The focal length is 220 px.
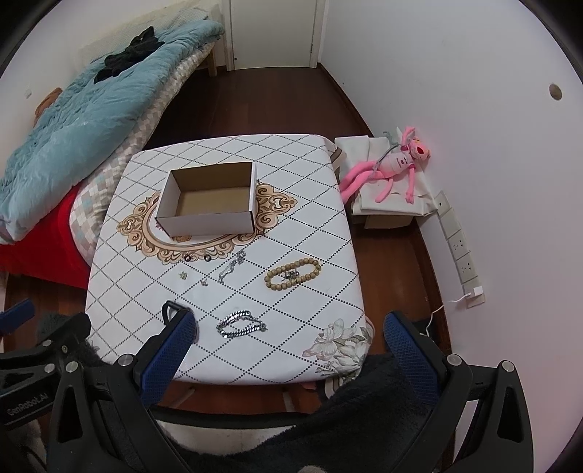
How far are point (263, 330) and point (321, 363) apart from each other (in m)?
0.108

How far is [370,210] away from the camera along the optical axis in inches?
29.70

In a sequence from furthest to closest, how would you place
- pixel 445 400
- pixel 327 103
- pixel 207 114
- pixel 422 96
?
pixel 327 103
pixel 207 114
pixel 422 96
pixel 445 400

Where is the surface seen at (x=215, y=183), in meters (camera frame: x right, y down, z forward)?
(-0.156, -0.133, 0.441)

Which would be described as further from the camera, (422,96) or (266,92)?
(266,92)

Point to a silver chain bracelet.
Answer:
(240,323)

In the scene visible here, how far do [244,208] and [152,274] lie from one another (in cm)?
22.4

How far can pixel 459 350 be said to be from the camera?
0.600 m

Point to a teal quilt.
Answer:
[84, 120]

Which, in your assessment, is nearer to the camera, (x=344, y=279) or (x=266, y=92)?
(x=344, y=279)

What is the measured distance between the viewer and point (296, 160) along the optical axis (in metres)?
0.503

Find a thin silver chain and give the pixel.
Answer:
[231,267]

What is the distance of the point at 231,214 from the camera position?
1.170 ft

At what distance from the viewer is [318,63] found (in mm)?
1738

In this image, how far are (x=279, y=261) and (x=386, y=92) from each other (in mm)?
1080

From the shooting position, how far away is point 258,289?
1.205 ft

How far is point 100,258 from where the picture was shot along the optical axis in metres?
0.367

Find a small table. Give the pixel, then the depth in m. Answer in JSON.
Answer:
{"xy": [321, 237], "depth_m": 0.415}

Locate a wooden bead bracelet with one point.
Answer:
[292,273]

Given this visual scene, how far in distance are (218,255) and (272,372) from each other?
221 mm

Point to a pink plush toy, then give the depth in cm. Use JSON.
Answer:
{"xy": [392, 167], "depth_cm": 79.2}

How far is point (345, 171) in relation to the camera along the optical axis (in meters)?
0.821

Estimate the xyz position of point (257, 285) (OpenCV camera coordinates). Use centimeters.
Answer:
(-5.3, 6.4, 37.0)
